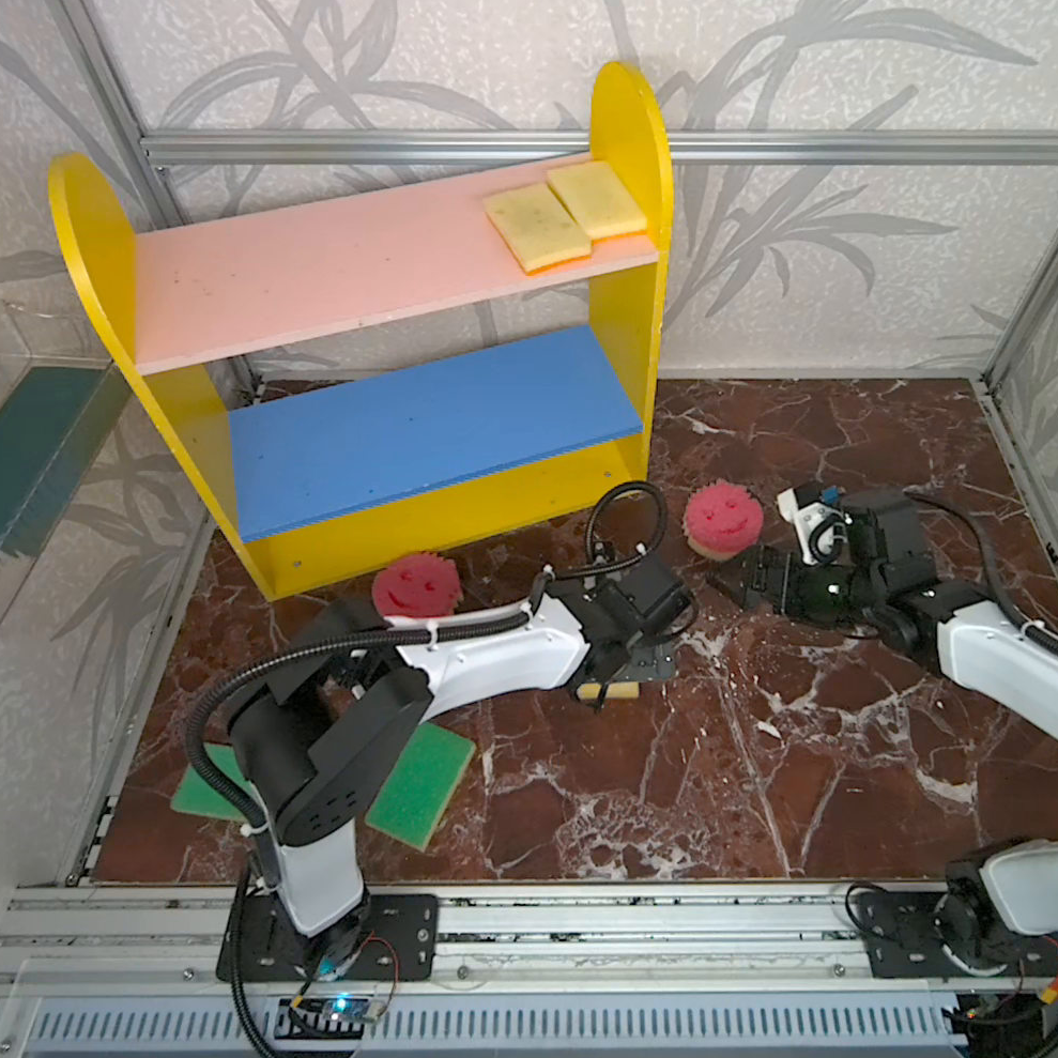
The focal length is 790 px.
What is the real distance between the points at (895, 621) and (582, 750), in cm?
38.9
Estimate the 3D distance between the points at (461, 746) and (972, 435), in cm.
84.7
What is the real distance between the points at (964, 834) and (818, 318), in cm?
72.0
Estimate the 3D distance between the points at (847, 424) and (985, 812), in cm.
54.8
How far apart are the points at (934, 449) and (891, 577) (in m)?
0.524
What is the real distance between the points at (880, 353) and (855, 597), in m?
0.639
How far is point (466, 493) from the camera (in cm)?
95.3
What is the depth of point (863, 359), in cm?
127.5
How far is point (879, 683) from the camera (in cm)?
92.3
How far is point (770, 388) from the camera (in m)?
1.231
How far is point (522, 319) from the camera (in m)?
1.203
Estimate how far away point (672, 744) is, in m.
0.878
